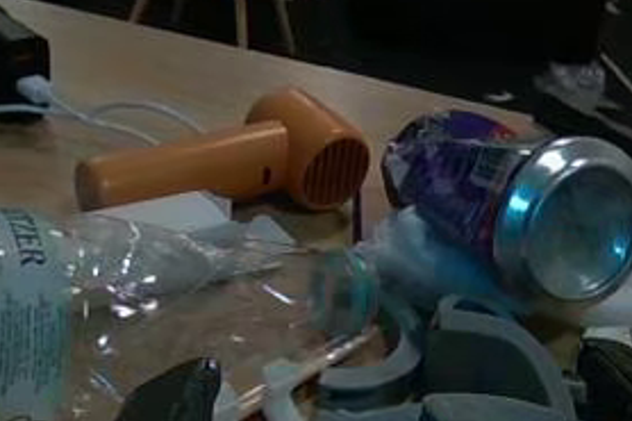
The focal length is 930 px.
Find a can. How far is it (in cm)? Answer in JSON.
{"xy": [549, 210], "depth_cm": 30.7}
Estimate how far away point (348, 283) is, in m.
0.33
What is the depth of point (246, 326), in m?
0.32
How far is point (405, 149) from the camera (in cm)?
36.8
